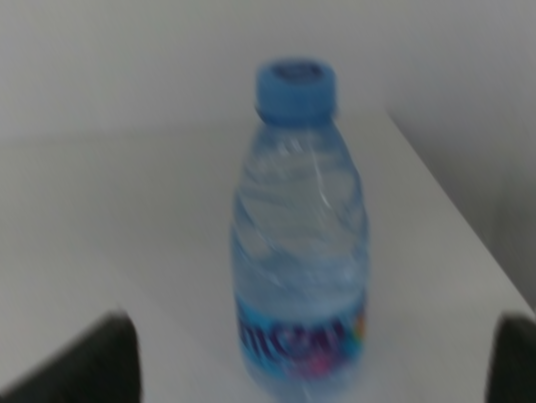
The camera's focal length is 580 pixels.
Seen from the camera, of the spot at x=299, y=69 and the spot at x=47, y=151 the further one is the spot at x=47, y=151.
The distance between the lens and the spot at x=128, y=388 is 11.1 cm.
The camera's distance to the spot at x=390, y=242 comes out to 40.1 cm.
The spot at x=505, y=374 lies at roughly 10.9 cm from the camera.
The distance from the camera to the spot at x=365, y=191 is 46.0 cm.
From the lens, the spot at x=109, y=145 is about 54.6 cm away.
